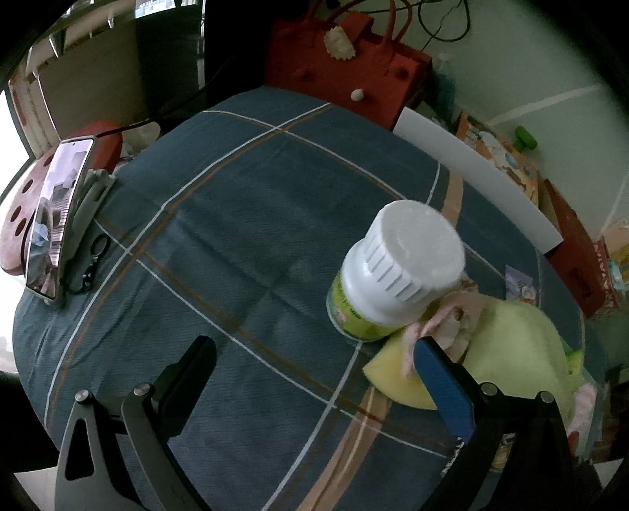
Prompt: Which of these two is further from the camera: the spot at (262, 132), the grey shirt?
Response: I don't see the grey shirt anywhere in the frame.

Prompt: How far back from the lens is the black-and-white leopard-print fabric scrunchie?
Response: There isn't a black-and-white leopard-print fabric scrunchie in this view.

